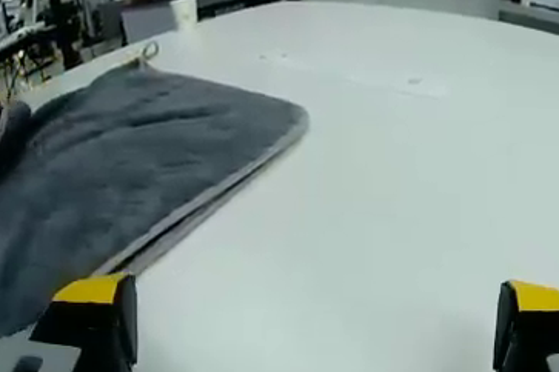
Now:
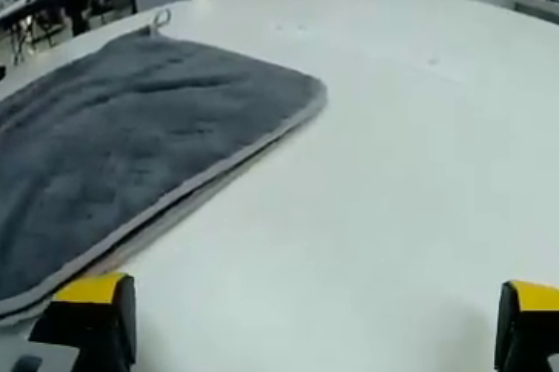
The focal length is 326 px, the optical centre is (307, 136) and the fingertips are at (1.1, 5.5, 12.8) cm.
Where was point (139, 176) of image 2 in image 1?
[132, 206]
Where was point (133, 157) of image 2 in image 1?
[127, 189]
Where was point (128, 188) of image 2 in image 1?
[123, 218]
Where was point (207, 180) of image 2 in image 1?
[196, 207]
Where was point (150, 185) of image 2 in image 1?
[143, 214]
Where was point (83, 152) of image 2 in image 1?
[79, 186]
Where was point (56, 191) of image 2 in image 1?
[55, 223]
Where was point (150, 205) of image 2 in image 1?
[143, 233]
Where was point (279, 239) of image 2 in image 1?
[266, 260]
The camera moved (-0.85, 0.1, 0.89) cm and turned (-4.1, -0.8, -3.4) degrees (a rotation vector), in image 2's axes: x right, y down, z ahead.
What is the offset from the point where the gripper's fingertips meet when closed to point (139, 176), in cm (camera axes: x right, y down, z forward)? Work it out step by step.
Same point in image 1: (132, 206)
Lens distortion: too large to triangulate
Depth by eye ≈ 18.1 cm
Right of the camera ≈ -10.4 cm
Down from the camera ≈ 2.4 cm
From the fingertips = (right, down, depth) − fingertips = (-10.4, 2.4, 18.1) − (1.1, 5.5, 12.8) = (-11.5, -3.1, 5.3) cm
Would the fingertips close on that exact spot? no
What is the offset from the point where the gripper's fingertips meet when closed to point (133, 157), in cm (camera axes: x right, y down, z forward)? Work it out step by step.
Same point in image 1: (127, 189)
Lens distortion: too large to triangulate
Depth by eye ≈ 19.7 cm
Right of the camera ≈ -11.8 cm
Down from the camera ≈ 1.4 cm
From the fingertips = (right, down, depth) − fingertips = (-11.8, 1.4, 19.7) − (1.1, 5.5, 12.8) = (-12.9, -4.1, 6.9) cm
Would the fingertips close on that exact spot? no
